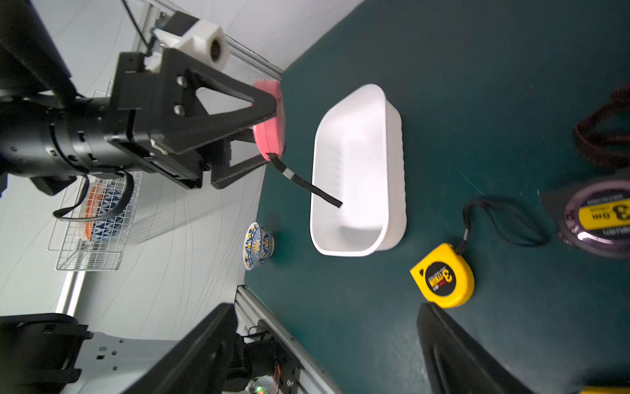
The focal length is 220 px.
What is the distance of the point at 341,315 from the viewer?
1.233ft

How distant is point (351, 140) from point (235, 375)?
1.534 ft

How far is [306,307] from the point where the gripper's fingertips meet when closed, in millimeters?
394

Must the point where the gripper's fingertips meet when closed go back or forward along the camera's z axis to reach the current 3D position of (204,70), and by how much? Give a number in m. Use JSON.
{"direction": "forward", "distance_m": 0.049}

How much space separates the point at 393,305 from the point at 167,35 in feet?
1.188

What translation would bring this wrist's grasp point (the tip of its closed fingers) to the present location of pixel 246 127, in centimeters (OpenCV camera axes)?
(-5.5, -9.3, 6.2)

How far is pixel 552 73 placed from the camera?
229mm

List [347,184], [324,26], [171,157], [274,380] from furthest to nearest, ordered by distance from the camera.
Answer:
[324,26], [274,380], [347,184], [171,157]

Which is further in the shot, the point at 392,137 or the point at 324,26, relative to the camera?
the point at 324,26

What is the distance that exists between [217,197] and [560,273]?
74.9 cm

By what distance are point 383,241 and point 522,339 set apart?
14.9 cm

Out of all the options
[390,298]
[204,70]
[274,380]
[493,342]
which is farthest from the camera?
[274,380]

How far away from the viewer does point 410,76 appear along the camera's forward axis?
369 millimetres

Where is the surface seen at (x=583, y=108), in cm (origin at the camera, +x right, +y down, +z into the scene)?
(24.5, -7.2, 20.6)

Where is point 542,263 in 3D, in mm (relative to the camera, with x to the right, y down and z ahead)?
(206, 63, 206)

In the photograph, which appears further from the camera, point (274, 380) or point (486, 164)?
point (274, 380)

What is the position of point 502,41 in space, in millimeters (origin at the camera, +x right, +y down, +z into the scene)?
(222, -172, 271)

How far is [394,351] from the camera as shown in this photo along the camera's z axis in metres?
0.294

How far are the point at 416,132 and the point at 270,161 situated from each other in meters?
0.249

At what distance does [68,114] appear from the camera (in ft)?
0.531

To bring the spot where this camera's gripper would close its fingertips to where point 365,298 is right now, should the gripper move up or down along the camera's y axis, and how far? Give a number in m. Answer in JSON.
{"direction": "down", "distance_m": 0.105}

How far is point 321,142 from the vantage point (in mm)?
429

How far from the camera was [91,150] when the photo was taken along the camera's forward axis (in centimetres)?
16.6

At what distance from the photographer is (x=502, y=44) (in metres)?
0.271

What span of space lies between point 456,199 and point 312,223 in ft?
0.712

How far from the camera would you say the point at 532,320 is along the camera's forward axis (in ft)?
0.666

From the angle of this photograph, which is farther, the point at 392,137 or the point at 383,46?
the point at 383,46
